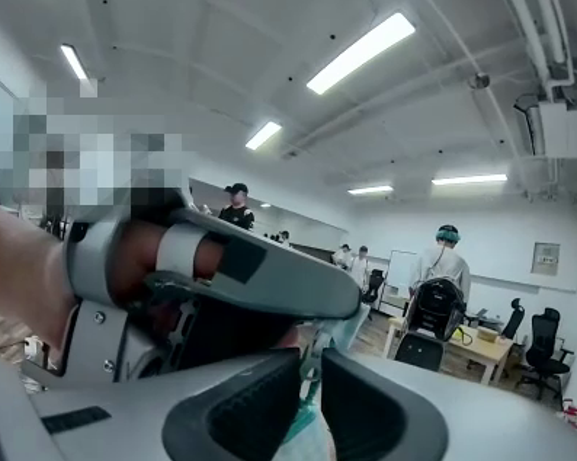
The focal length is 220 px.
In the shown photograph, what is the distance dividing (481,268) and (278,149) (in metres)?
5.587

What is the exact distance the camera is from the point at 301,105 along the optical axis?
3810 millimetres

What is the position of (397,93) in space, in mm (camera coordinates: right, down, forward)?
(1498, -1958, 2603)

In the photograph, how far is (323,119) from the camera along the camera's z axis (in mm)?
4020

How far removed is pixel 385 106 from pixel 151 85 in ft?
16.134

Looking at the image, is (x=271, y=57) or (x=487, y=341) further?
(x=271, y=57)

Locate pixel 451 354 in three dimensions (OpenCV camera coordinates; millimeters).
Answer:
(2915, 2238, 2996)

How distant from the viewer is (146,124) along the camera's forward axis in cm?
425.3

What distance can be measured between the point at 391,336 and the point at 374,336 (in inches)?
79.87

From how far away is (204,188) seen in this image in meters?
5.178

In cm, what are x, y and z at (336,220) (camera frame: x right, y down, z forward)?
(150.2, -32.7, 676.6)

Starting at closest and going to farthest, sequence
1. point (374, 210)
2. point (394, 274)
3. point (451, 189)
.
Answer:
point (451, 189) → point (394, 274) → point (374, 210)

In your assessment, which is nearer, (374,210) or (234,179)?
(234,179)

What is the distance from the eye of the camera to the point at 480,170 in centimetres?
314.9

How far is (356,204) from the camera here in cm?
702.1

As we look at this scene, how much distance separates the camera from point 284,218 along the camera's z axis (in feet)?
22.389

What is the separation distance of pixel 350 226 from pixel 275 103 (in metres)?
4.421

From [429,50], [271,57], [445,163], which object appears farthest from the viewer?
[445,163]

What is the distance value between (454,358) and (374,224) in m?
4.200

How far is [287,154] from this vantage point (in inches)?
224.85

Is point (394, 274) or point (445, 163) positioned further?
point (394, 274)

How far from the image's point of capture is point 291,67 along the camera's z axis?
2.982m

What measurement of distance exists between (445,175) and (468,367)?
3.611 m
